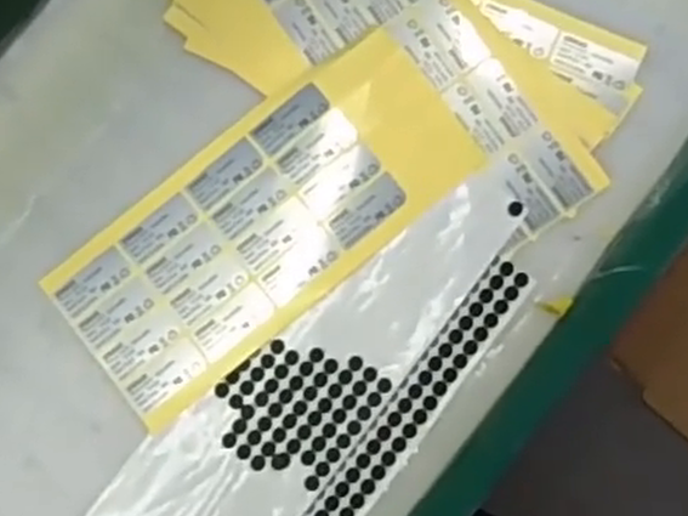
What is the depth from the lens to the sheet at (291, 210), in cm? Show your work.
Edges: (93, 359), (431, 83)
True span across the view ≈ 28.2 cm
Span in the image = √((431 − 93)² + (359 − 83)²) = 436 px
Focal length ≈ 940 px
Depth = focal length × true span ÷ span in the image = 940 × 28.2 ÷ 436 = 60.8 cm
